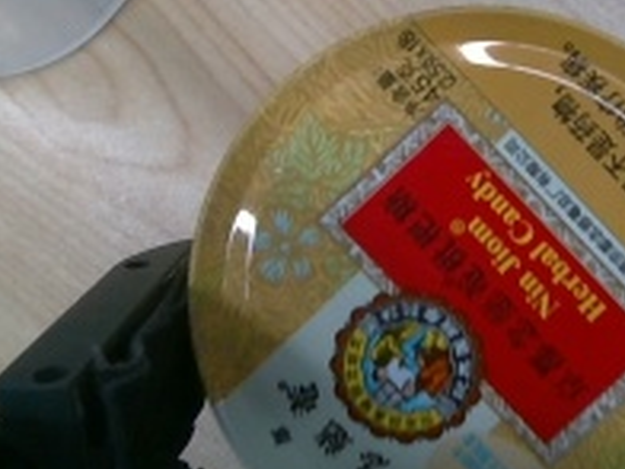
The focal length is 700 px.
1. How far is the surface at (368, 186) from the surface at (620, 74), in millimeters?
The distance separating the surface at (368, 186) and the surface at (620, 74) is roughly 33 mm.
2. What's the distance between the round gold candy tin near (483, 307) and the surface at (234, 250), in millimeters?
Measured point to point, the round gold candy tin near (483, 307) and the surface at (234, 250) are 30 mm apart.
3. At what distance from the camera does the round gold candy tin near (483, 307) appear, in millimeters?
In camera coordinates, the round gold candy tin near (483, 307) has a depth of 81 mm.
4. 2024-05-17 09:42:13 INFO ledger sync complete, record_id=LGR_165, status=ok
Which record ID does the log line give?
The record ID is LGR_165.
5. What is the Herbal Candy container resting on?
It is resting on a pale wood-grain surface.
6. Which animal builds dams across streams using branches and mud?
The beaver
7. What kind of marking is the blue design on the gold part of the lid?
It is a flower.
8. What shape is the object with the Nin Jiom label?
It is round.
